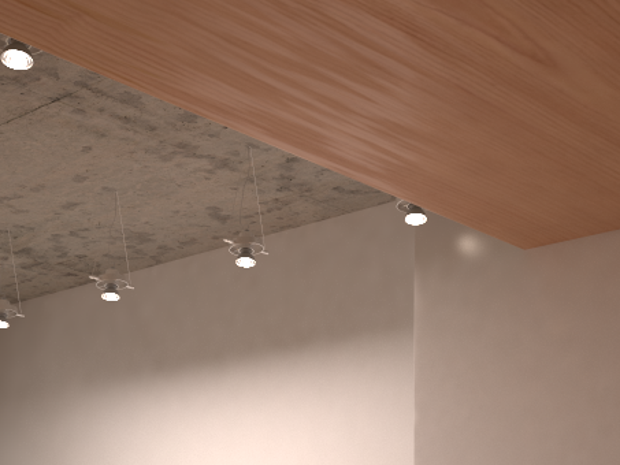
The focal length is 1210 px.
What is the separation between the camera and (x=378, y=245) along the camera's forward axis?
537 cm

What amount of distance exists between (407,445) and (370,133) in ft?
7.39

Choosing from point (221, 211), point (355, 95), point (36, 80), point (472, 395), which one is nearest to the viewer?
point (355, 95)

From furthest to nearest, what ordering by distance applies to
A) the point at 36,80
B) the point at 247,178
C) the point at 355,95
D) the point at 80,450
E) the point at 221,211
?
the point at 80,450, the point at 221,211, the point at 247,178, the point at 36,80, the point at 355,95

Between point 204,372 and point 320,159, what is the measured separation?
9.62 feet

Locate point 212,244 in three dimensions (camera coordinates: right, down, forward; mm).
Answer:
(-475, 63, 6043)

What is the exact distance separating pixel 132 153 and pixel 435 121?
7.20 ft

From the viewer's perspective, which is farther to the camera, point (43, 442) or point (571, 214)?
point (43, 442)

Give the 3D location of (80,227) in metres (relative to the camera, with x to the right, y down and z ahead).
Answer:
(-1.08, -0.01, 5.85)

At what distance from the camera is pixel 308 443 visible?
17.6 ft

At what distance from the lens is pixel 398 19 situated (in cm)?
250

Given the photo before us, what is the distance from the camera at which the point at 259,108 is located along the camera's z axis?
293 cm

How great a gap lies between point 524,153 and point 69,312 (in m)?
4.23

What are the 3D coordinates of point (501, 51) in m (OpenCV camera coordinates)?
(0.40, -0.37, 2.61)

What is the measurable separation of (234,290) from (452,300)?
2046mm

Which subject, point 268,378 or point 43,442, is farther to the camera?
point 43,442

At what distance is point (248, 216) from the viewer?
5.63m

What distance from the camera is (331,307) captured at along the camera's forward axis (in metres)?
5.48

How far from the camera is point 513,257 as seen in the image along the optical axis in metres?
3.96

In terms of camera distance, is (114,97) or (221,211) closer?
(114,97)

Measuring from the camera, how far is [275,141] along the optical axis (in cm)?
312

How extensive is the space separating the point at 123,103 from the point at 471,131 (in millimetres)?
1787

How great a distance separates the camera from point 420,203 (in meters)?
3.53
